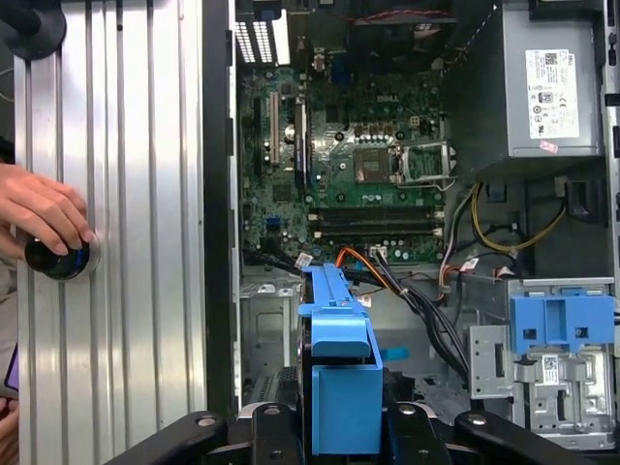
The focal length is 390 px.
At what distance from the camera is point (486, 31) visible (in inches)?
14.12

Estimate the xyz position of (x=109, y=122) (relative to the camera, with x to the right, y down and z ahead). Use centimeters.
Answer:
(-25.4, -14.7, 49.0)

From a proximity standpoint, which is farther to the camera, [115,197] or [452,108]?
[115,197]

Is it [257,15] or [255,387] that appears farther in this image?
[255,387]

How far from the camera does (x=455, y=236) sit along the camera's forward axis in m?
0.462

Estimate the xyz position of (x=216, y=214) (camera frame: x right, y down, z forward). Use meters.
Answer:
(-0.073, -0.018, 0.310)

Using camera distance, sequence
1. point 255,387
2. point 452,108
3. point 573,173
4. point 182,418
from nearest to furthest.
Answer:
point 182,418 < point 573,173 < point 255,387 < point 452,108

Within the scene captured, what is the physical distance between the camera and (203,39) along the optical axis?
1.026ft

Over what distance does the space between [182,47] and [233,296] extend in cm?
36.0

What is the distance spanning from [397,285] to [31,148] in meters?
0.488

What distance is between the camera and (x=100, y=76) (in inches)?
19.39

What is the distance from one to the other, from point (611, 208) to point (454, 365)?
0.187 metres

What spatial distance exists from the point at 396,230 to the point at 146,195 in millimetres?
315

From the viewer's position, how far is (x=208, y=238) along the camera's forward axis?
1.012 feet

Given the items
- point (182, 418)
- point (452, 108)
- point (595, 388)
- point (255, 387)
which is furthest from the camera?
point (452, 108)

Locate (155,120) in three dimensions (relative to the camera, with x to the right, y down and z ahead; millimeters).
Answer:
(-195, -149, 490)

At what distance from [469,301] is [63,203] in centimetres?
45.9

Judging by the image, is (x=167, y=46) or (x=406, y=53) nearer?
(x=406, y=53)

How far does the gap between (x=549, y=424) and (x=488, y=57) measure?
328 mm

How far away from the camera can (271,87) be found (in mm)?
470

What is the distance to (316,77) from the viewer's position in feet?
1.542

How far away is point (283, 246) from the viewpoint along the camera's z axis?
0.462 m

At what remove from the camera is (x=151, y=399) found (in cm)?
47.9
